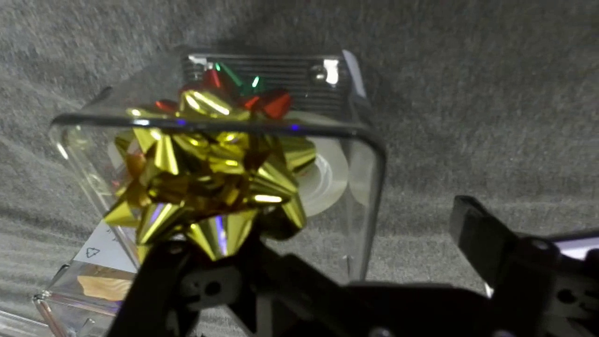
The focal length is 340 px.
how far the point at (266, 274) from the point at (24, 186)
Give it in cm. -> 26.1 centimetres
how far the point at (191, 35) from the point at (41, 285)
Give it in cm. -> 36.9 centimetres
how far the point at (158, 289) from the point at (205, 28)
Give it in cm. -> 11.7 centimetres
is the point at (123, 268) closer than 20 centimetres to the camera
Yes or no? -> no
Who's farther from the camera here, the point at (41, 285) or the point at (266, 274)? -> the point at (41, 285)
What's the camera depth reading for the point at (191, 35)? Give it in cm. -> 16.0 centimetres
In this picture, how far from the camera is the point at (205, 28)? Give it in cm. -> 15.7 centimetres
